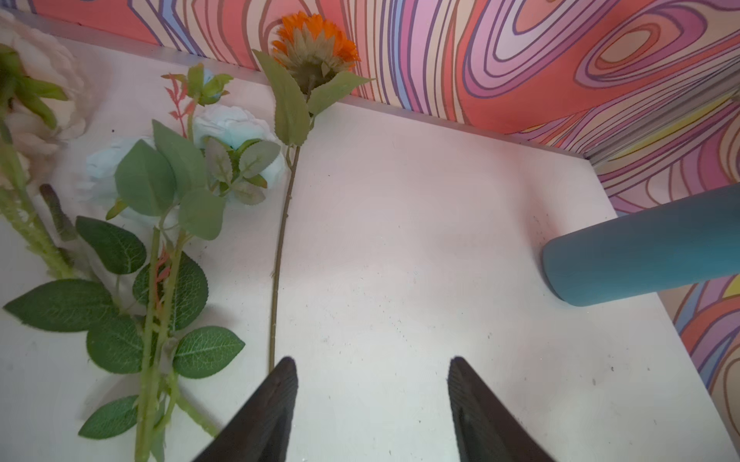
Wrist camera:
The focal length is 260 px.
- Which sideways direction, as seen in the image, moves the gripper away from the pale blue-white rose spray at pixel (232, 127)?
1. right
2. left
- 1.
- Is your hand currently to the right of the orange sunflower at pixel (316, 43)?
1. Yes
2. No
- 1.
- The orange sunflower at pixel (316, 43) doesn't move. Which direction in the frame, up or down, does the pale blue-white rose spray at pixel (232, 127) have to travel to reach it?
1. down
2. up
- 2.
